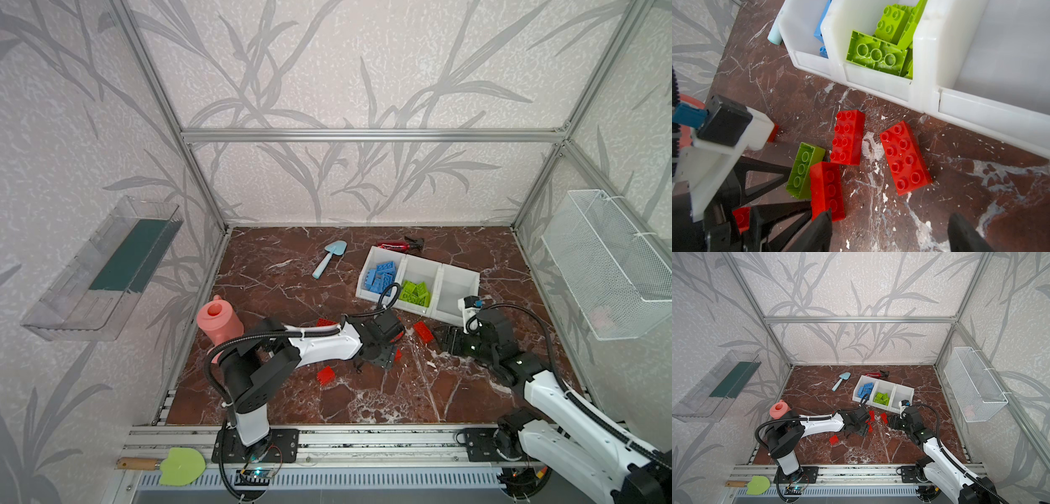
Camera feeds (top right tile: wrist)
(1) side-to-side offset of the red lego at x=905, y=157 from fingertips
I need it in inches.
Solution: 0.8 to the right
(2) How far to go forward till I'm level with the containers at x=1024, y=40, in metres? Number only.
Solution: 0.116
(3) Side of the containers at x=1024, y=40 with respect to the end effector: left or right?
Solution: right
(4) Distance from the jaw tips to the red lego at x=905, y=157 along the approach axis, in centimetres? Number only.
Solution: 7.6
